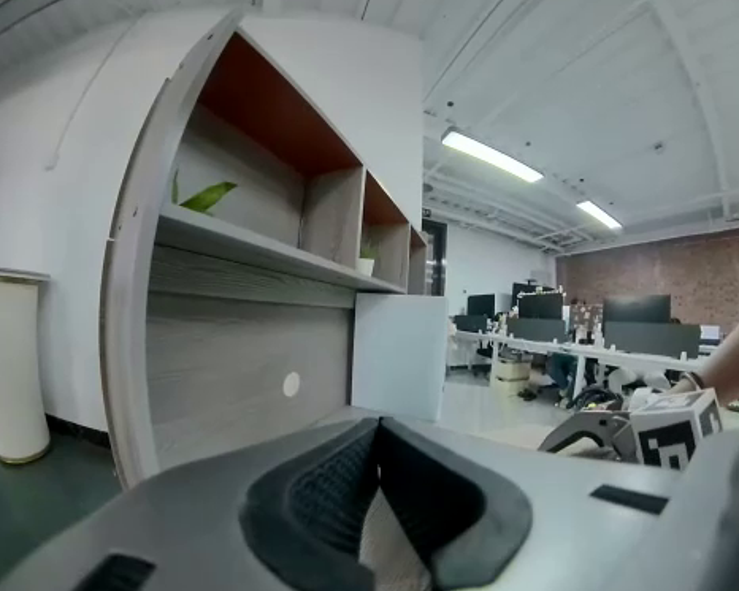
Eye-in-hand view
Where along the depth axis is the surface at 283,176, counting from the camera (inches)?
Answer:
16.4
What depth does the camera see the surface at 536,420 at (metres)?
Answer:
1.918
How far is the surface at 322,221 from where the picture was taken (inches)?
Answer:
17.6
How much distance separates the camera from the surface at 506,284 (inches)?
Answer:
159.3
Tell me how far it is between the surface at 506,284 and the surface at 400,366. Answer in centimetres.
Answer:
424.6
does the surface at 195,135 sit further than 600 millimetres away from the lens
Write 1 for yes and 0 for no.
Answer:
0
